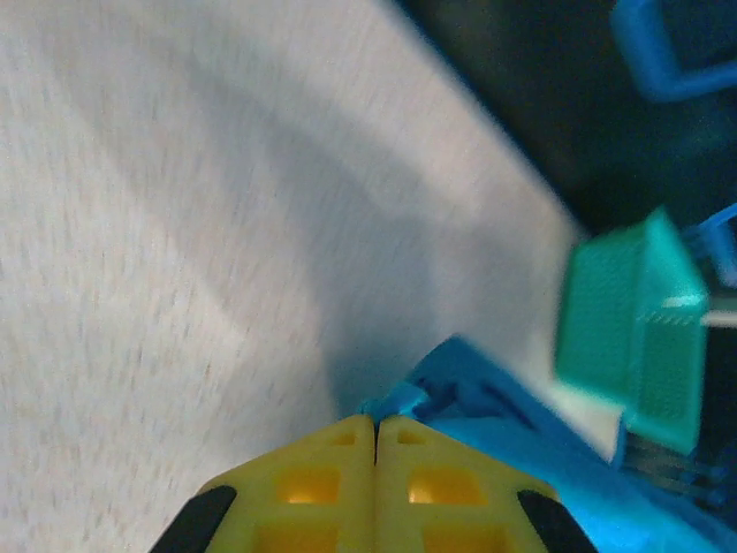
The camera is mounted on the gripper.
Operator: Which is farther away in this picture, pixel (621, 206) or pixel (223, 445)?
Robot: pixel (621, 206)
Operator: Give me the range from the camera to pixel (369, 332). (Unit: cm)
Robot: 35.4 cm
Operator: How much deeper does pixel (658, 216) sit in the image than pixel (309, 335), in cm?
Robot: 22.7 cm
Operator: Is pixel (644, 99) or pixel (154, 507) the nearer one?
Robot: pixel (154, 507)
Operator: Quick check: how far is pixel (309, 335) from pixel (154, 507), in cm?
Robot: 13.4 cm
